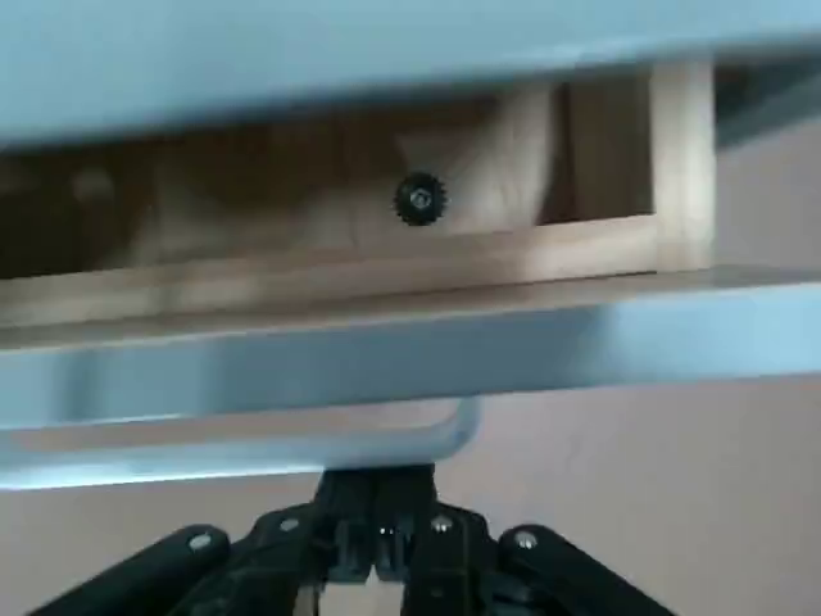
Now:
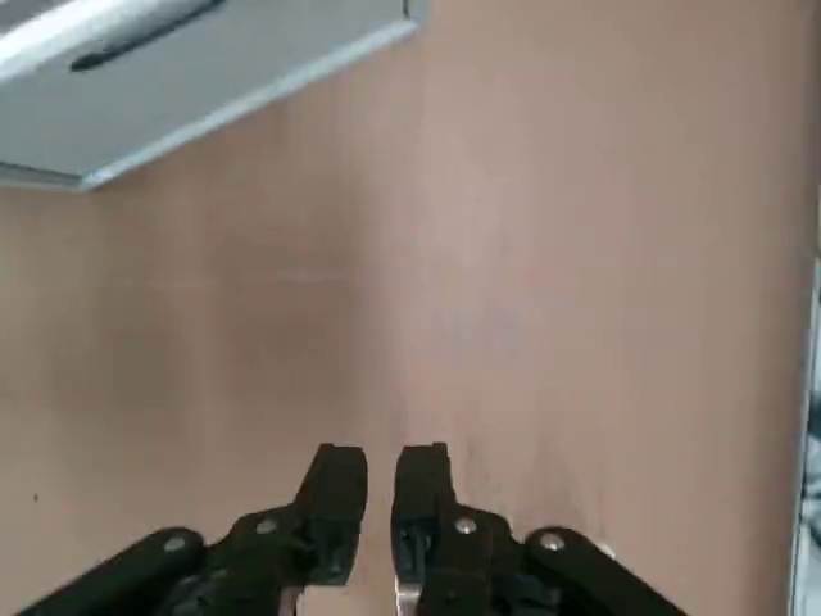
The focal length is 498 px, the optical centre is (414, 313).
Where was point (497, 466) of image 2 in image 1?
out of view
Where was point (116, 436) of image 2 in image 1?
[93, 500]
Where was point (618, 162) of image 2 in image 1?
[728, 418]
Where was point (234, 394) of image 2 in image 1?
[229, 504]
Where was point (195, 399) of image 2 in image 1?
[188, 494]
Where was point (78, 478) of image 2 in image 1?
[40, 526]
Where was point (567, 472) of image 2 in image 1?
out of view
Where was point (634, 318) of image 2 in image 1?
[683, 585]
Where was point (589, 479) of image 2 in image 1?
out of view
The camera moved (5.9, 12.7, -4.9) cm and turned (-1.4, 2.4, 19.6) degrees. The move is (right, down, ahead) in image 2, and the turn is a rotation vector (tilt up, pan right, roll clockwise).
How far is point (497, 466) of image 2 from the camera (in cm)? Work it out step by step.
In image 1: out of view, so can't triangulate
Estimated depth ~ 49.8 cm
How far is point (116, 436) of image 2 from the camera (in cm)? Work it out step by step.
In image 1: (93, 500)
Lens distortion: small
With the camera's turn undone = (93, 500) rotated by (1.4, -2.4, -19.6) degrees = (148, 592)
Shift in y = 592 - 436 = 156 px
Pixels from centre = 592 - 313 = 279 px
Depth = (focal length * move down - pixels from centre * move ahead) / shift = (498 * 12.7 - 279 * (-4.9)) / 156 = (6324.6 - (-1367.1)) / 156 = 7691.7 / 156 = 49.3 cm
